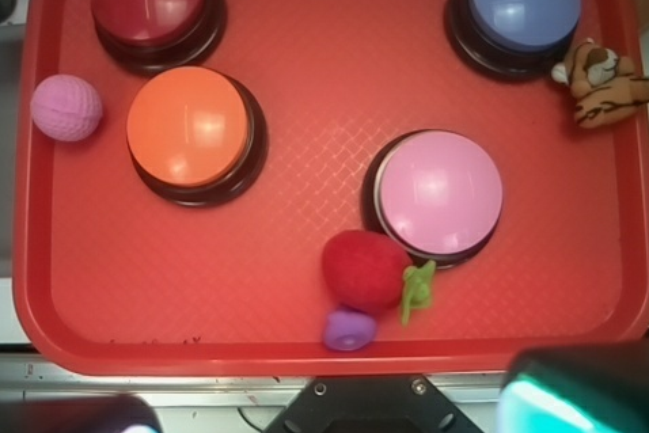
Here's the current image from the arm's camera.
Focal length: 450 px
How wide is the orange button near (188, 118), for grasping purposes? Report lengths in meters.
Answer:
0.069 m.
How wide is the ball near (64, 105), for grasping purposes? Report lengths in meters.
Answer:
0.039 m.
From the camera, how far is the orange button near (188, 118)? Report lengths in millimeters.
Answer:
251 mm.
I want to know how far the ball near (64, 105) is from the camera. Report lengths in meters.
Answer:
0.249 m.
